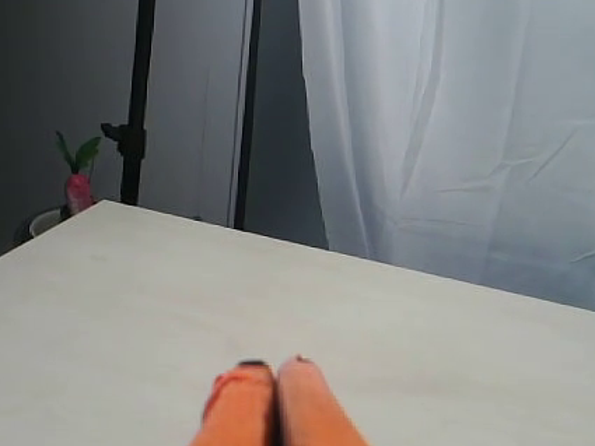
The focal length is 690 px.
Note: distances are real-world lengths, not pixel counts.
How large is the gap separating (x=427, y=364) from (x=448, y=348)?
3.5cm

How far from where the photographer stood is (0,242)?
132.8 cm

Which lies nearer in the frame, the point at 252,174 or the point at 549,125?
the point at 549,125

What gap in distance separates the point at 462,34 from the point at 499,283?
27.3 cm

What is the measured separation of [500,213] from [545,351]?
0.205 meters

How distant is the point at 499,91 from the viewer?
2.360 feet

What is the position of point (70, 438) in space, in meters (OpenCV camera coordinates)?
(-0.138, 0.131, 0.414)

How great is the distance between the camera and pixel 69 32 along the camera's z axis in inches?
44.96

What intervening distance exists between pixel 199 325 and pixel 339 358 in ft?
0.378

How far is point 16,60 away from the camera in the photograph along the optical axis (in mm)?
1185

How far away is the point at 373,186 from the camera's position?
808mm

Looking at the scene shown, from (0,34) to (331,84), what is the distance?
2.237 feet

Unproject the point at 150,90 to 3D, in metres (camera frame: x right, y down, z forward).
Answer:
(-0.243, -0.219, 1.131)

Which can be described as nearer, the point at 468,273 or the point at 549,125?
the point at 549,125

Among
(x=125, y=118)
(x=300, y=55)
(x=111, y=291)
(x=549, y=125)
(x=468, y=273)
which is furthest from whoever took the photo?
(x=125, y=118)

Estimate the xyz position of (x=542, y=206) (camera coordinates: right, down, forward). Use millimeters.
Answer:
(258, -18, 743)

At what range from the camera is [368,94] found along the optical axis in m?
0.777

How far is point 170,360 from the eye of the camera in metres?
0.502

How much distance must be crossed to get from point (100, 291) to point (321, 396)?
510 mm

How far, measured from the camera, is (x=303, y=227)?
1.134 m

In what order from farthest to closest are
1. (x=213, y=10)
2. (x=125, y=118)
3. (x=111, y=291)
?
(x=125, y=118) > (x=213, y=10) > (x=111, y=291)

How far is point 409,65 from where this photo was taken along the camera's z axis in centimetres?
74.5

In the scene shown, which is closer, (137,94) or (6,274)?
(6,274)
